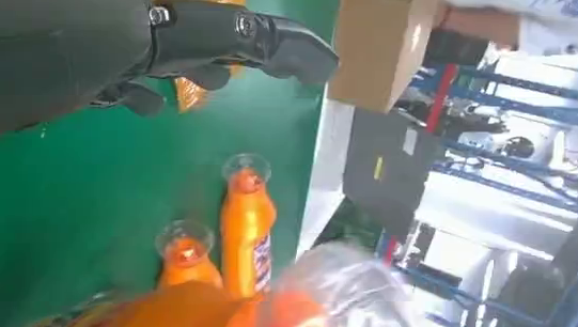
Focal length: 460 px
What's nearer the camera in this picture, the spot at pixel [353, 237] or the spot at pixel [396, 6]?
The spot at pixel [396, 6].

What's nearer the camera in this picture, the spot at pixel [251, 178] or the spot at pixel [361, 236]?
The spot at pixel [251, 178].

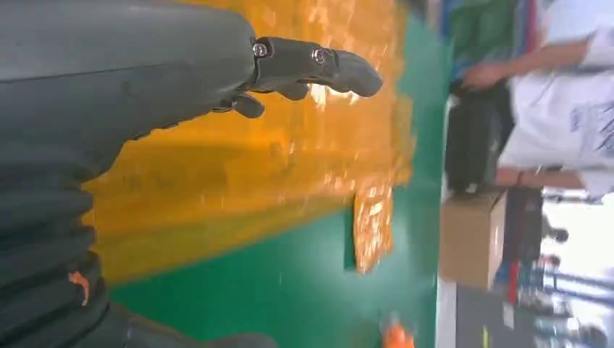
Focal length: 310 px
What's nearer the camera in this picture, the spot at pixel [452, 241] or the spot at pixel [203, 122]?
The spot at pixel [203, 122].

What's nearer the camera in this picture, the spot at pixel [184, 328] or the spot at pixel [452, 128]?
The spot at pixel [184, 328].

